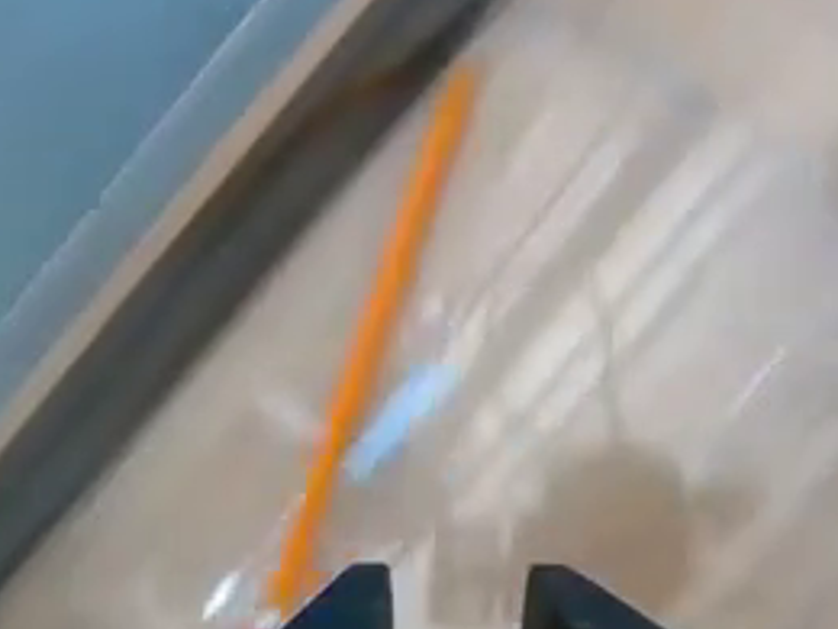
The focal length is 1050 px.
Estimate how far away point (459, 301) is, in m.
0.292
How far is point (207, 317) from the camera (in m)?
0.303
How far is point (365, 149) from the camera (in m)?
0.298
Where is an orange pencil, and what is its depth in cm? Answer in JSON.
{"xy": [362, 353], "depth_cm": 29.5}
